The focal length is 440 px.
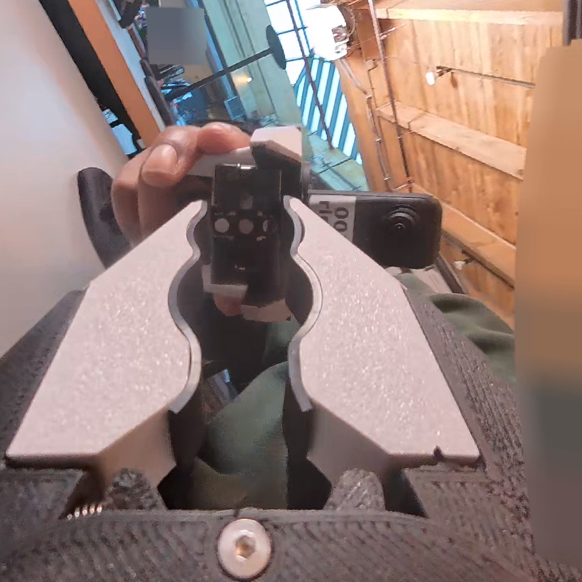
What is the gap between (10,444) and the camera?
2.50 inches

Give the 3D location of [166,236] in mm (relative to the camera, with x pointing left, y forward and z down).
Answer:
(32, 108, -15)

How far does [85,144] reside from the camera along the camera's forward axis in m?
0.427

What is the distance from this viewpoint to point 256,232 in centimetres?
14.4

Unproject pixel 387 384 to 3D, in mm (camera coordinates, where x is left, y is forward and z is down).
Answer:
(-16, 79, 15)

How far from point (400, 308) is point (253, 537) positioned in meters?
0.053

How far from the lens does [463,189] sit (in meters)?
5.088

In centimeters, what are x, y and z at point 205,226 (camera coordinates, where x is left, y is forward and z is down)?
(2.4, 12.2, -1.9)

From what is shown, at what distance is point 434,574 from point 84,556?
1.51 inches

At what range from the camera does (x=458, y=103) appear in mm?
4622

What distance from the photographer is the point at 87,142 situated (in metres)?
0.438

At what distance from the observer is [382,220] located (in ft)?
0.893

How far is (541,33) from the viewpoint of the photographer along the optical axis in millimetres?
3309

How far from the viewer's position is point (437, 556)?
5.5 centimetres
